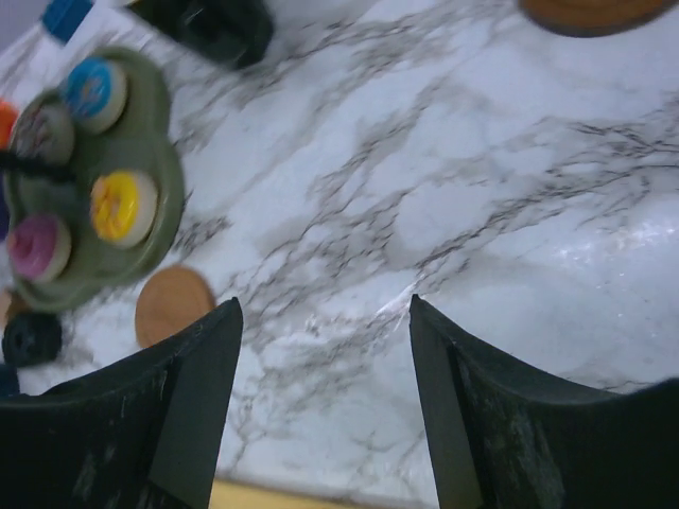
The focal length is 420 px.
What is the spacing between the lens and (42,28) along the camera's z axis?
46.9 cm

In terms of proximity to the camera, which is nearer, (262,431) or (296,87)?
(262,431)

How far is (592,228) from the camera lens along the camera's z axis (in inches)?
9.35

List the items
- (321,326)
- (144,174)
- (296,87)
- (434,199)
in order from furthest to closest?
(144,174)
(296,87)
(321,326)
(434,199)

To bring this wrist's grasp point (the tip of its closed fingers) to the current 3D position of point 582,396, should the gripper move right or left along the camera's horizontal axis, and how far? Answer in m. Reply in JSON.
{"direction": "right", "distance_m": 0.045}

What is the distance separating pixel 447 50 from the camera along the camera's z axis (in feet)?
0.94

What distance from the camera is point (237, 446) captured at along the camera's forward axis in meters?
0.33

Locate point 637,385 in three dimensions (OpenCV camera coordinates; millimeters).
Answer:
(158, 69, 220)

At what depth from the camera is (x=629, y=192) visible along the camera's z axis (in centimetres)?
23.2

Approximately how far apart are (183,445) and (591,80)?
282 millimetres

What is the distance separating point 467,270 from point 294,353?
140mm

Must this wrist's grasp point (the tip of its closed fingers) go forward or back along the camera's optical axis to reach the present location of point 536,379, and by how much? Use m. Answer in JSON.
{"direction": "back", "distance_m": 0.070}

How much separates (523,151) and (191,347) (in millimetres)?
234

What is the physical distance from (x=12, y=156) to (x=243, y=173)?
0.21 metres

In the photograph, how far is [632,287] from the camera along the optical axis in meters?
0.23

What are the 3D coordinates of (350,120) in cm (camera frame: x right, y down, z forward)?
(0.6, -10.2, 31.2)

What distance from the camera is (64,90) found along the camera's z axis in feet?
1.35

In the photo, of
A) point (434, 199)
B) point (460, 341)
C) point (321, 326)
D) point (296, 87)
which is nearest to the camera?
point (460, 341)

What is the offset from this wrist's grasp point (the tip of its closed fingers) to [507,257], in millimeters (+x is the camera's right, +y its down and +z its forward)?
(108, -19, 107)

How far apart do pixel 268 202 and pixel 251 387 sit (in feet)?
0.48

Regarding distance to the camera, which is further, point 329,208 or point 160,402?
point 329,208

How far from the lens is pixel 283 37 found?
1.140ft

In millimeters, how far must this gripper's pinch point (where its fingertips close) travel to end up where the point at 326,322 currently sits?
157

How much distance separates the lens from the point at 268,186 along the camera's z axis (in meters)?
0.34

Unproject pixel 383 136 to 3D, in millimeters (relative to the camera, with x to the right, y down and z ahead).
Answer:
(30, -87, 299)

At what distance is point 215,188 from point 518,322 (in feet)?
0.86

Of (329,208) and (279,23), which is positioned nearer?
(329,208)
